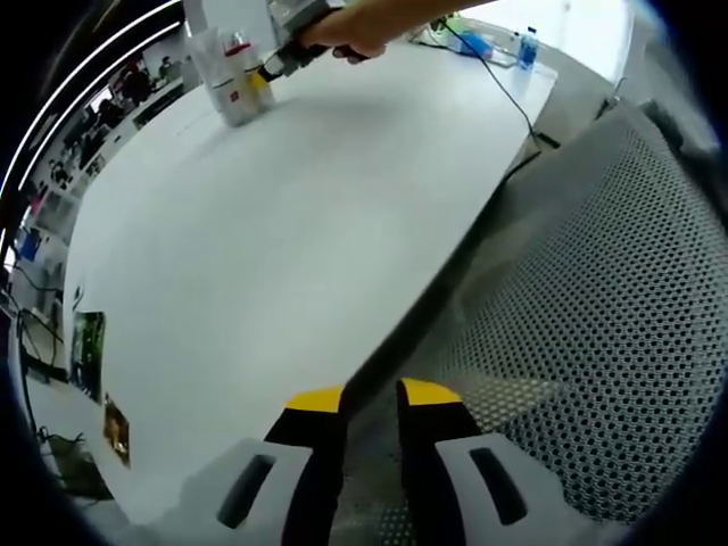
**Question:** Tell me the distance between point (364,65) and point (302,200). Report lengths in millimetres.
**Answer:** 456 millimetres

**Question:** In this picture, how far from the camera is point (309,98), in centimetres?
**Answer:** 30.7 centimetres

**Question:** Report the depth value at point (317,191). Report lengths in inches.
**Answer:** 7.9 inches

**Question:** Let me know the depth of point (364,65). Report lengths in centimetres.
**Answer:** 39.6 centimetres

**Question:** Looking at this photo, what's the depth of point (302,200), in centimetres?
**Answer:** 19.7 centimetres

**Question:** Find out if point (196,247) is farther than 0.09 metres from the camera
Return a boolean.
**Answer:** true

